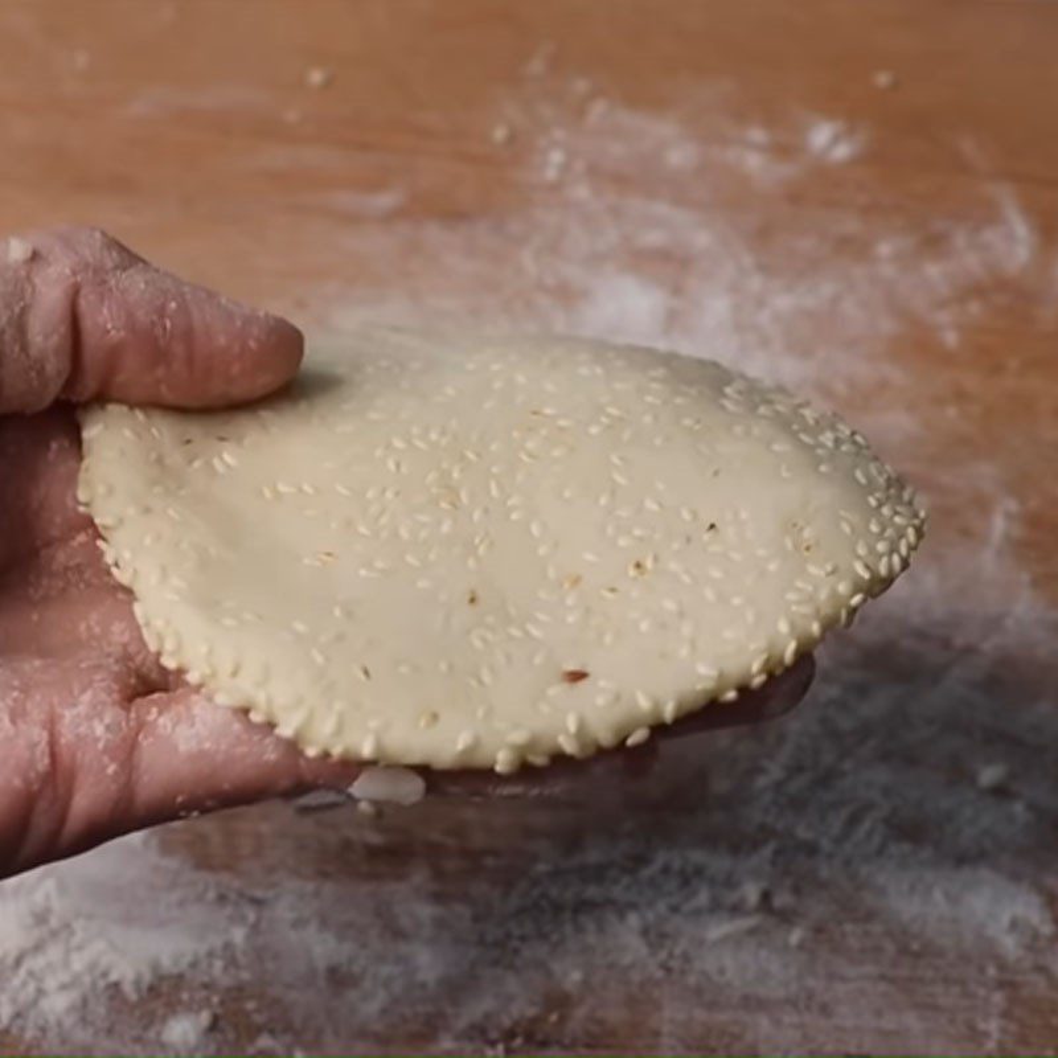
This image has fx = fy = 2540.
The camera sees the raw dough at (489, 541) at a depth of 422 mm.
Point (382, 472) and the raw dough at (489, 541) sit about 23 mm from each other.
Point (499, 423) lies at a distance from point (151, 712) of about 79 mm.
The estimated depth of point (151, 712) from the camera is 413 mm.
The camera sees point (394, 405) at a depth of 447 mm.
